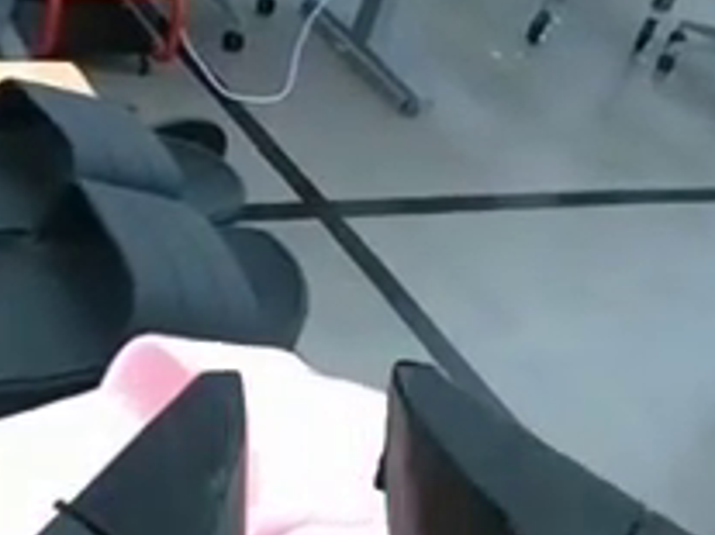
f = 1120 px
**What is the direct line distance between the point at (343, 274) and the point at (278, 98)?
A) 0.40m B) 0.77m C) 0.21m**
B)

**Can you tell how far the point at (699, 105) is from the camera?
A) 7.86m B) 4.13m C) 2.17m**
B)

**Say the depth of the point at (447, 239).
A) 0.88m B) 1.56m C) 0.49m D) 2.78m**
D)

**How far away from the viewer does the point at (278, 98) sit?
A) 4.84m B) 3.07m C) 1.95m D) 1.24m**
B)

